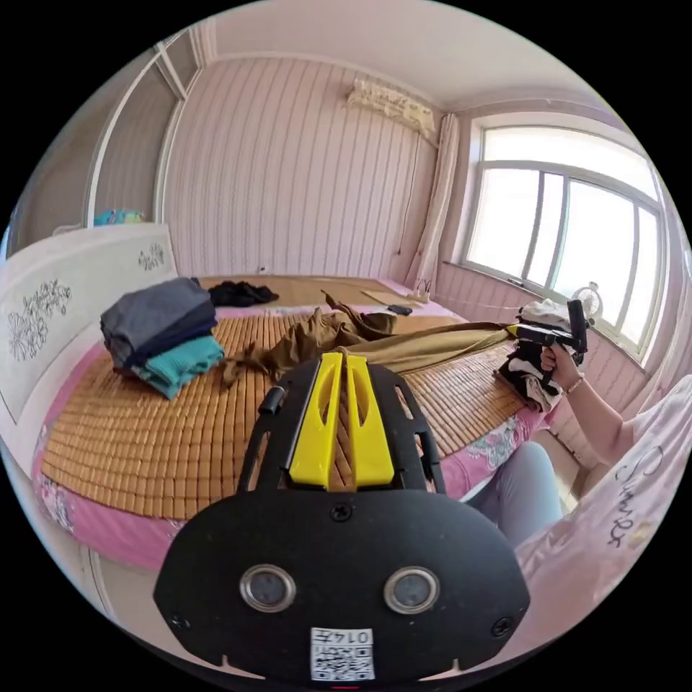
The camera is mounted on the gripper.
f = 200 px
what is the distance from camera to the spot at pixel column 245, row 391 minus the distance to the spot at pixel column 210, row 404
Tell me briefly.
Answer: 0.07 meters, approximately.
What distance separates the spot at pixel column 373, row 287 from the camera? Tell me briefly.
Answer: Roughly 1.83 meters.
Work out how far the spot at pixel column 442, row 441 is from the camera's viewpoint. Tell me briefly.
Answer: 0.45 meters or so.
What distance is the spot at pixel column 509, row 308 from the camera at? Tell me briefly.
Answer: Looks like 1.48 meters.
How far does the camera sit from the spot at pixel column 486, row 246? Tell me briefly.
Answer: 1.75 meters, roughly.
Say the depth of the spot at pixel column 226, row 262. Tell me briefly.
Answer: Somewhere near 1.63 meters.
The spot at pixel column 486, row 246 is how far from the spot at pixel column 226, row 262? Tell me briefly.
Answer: That's roughly 2.72 meters.
